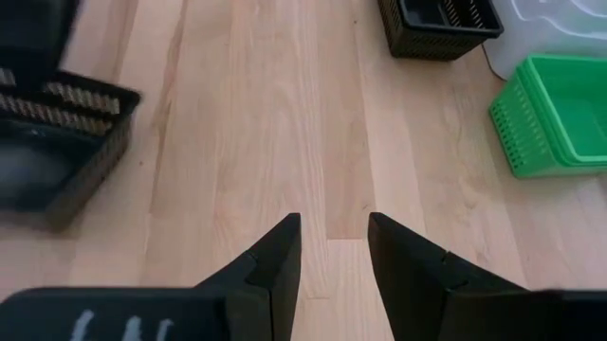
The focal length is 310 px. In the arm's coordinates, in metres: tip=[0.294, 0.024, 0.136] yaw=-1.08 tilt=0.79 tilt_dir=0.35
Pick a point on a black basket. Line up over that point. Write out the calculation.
Black basket: at (64, 121)
Where the gripper would land: (291, 270)
Offset right in the image ~ -0.183 m
Offset up in the image ~ 0.106 m
Image right, in the arm's axes = (cos(yaw), sin(yaw)) = (cos(-1.08), sin(-1.08)) = (0.471, -0.882)
Image up, in the arm's axes = (-sin(yaw), cos(yaw)) = (0.882, 0.471)
Move = offset right * image right + offset up * image up = -0.183 * (0.471, -0.882) + 0.106 * (0.882, 0.471) = (0.007, 0.211) m
Target = tip + move = (0.294, 0.024) + (0.007, 0.211) = (0.301, 0.235) m
Length of the move = sqrt(0.007**2 + 0.211**2) = 0.211 m
Already lined up (within 0.02 m)? 0.211 >= 0.02, so no
